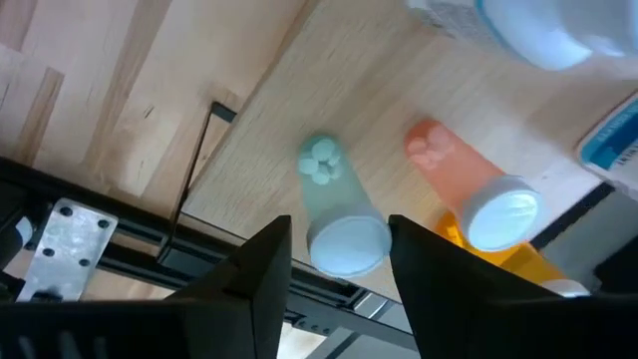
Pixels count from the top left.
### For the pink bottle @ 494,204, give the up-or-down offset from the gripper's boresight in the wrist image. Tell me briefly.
Roughly 0.8 cm up.

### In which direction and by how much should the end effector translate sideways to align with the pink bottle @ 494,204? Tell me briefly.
For the pink bottle @ 494,204: 5.1 cm to the right.

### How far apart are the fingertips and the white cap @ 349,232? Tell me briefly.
My estimate: 0.9 cm.

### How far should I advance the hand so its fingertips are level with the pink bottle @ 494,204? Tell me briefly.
Estimated 0.6 cm.

